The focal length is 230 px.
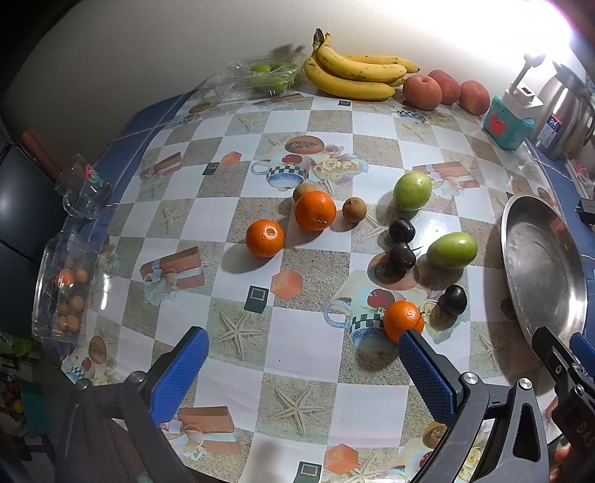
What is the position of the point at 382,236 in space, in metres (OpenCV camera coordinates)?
(0.084, -0.026, 0.227)

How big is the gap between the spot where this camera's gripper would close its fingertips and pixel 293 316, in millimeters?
76

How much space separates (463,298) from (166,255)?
32.9 cm

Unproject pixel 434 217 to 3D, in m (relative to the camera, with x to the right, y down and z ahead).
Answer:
(0.153, -0.051, 0.228)

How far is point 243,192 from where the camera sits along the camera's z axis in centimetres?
26.7

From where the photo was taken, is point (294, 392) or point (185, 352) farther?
point (294, 392)

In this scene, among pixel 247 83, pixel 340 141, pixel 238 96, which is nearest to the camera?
pixel 340 141

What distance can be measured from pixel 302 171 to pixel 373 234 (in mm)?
118

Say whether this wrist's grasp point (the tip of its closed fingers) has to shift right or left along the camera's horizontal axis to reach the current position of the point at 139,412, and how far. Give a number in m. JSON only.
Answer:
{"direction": "left", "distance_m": 0.050}

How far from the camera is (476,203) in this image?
22.8cm

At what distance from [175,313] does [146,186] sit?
234mm

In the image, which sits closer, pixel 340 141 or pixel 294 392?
pixel 294 392

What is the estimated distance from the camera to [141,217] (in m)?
0.279

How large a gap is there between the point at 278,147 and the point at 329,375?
287 mm

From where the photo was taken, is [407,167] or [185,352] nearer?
[185,352]

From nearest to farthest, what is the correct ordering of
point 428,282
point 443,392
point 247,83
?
point 443,392 < point 428,282 < point 247,83

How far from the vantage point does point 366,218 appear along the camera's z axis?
236 mm

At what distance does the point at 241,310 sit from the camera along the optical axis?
0.697 ft

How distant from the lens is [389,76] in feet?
0.907

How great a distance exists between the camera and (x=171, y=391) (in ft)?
0.218

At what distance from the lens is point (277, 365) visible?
190 mm

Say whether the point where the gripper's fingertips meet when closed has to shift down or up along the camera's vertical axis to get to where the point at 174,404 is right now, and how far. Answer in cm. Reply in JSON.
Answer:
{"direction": "down", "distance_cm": 2.0}

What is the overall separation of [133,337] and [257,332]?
0.543ft

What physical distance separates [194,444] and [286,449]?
99mm

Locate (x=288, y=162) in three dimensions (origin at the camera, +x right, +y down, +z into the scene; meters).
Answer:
(-0.016, -0.129, 0.276)

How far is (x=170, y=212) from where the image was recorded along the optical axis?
27.2 cm

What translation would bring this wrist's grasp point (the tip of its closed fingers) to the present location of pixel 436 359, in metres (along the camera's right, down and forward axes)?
(0.056, 0.006, -0.054)
